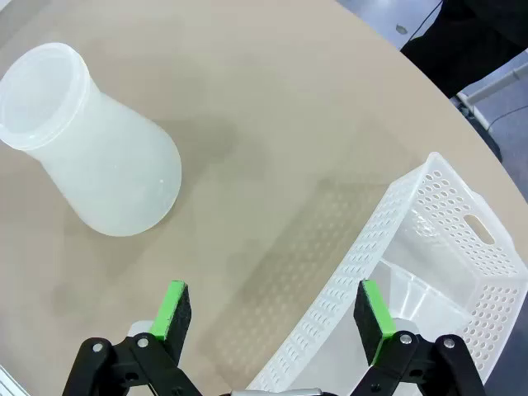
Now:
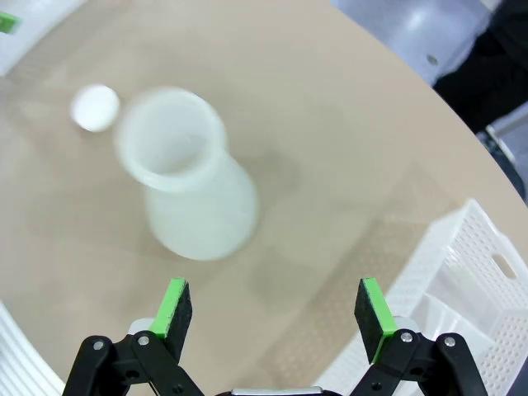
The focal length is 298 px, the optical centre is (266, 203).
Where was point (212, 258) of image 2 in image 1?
[137, 232]
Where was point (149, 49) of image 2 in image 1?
[79, 19]
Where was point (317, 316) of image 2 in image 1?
[259, 292]
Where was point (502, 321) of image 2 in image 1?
[480, 292]
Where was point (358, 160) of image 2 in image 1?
[300, 115]
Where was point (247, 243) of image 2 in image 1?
[175, 213]
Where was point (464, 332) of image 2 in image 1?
[438, 306]
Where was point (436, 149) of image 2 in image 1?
[394, 102]
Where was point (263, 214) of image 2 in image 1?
[191, 179]
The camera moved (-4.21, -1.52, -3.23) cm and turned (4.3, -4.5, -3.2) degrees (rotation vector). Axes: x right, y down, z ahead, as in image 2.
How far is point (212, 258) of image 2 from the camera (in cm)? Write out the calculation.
In image 1: (137, 232)
Lens distortion: too large to triangulate
Estimated depth ≈ 27.5 cm
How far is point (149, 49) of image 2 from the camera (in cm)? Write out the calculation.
In image 1: (79, 19)
Lens distortion: too large to triangulate
Estimated depth ≈ 31.6 cm
